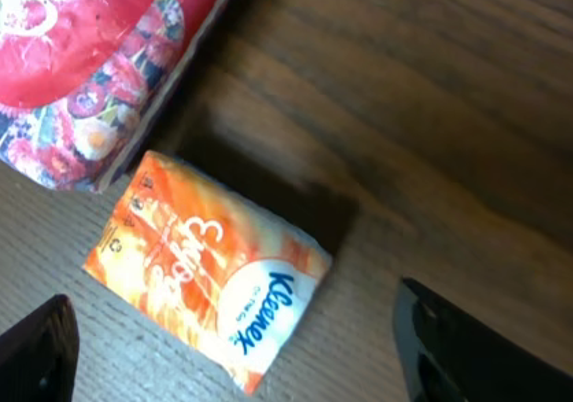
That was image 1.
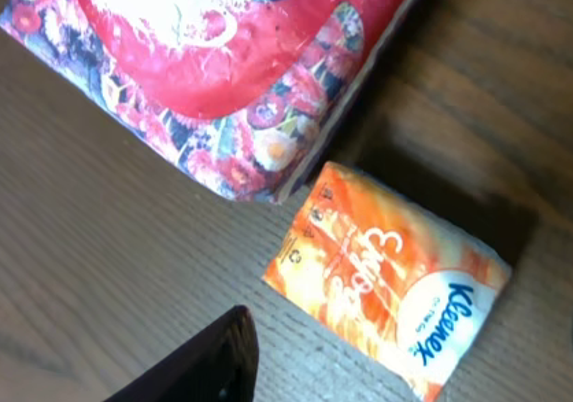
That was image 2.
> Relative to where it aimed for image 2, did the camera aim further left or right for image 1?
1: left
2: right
2
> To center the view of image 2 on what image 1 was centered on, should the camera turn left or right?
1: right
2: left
1
